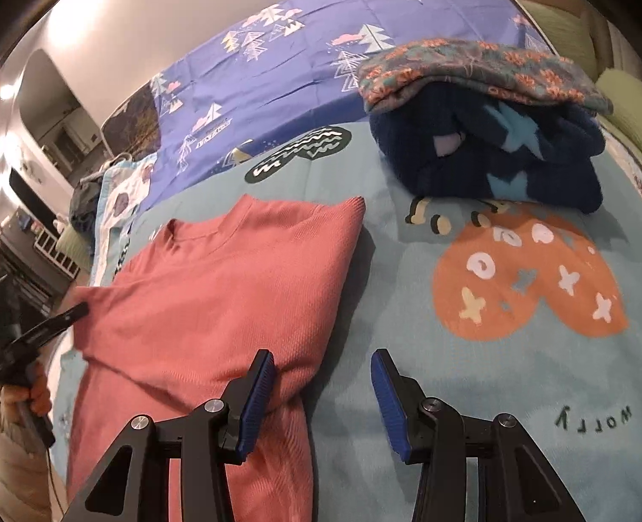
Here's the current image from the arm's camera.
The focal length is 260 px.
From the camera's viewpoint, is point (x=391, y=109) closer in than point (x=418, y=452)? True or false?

False

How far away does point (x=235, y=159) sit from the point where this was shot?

54.6 cm or so.

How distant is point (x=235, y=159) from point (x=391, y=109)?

Straight line: 48.7 cm.

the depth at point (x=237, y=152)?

Roughly 54.1 cm.

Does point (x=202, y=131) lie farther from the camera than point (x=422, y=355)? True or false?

True

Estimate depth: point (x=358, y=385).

It's 11.9 cm away.

